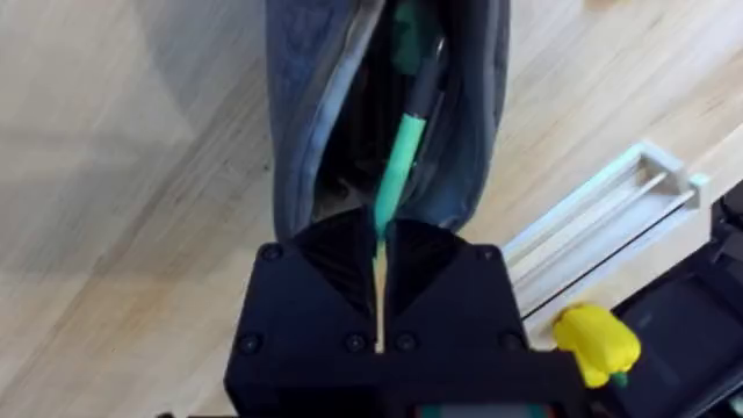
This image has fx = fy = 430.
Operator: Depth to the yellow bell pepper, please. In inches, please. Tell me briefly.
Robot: I'd say 13.3 inches.
